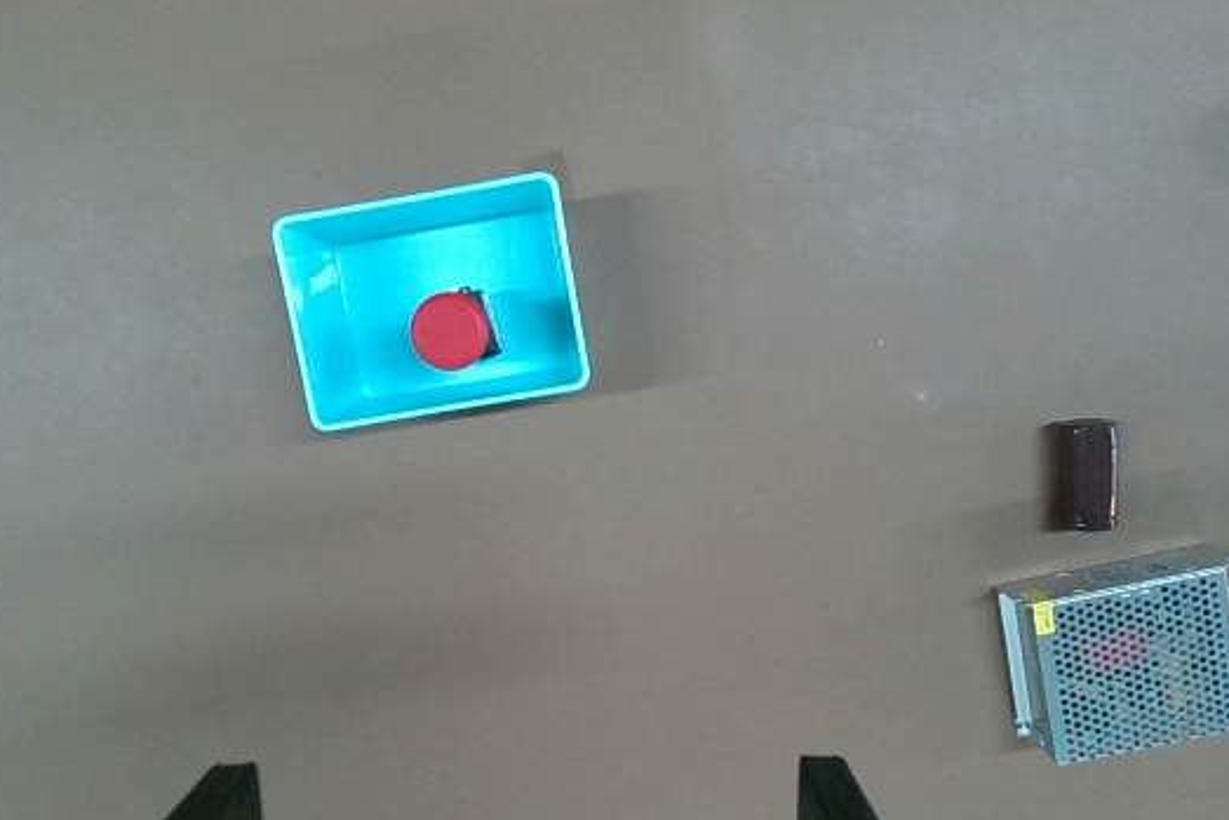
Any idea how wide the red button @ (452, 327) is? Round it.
4 cm.
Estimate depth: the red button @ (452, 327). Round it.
45 cm.
